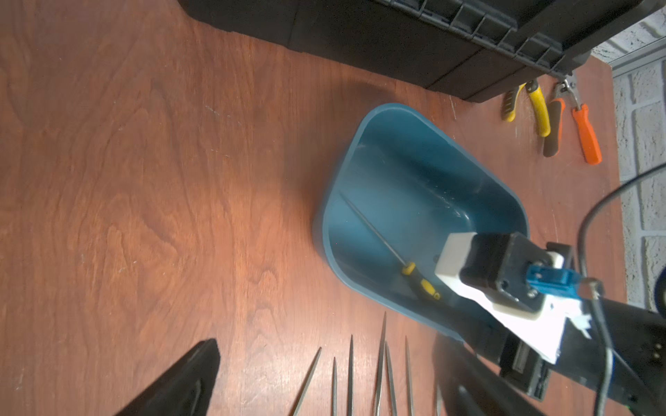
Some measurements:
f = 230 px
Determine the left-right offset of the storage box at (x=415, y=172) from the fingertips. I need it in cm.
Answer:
Maybe 10.4cm to the right.
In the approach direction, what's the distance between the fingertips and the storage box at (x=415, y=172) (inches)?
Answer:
Around 8.3in forward.
